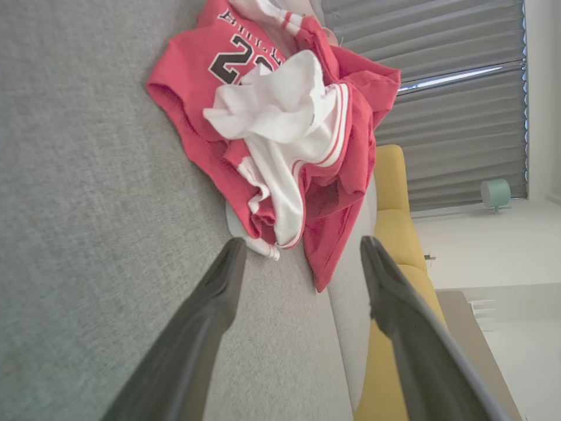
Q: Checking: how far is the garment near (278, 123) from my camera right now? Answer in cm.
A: 15.0 centimeters
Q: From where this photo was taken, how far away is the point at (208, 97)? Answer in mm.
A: 176 millimeters
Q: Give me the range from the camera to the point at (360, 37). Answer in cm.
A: 321.1 centimeters
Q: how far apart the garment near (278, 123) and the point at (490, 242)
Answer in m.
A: 2.817 meters
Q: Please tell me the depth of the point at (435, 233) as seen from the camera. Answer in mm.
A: 2721 millimeters
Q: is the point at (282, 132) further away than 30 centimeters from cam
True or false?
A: false
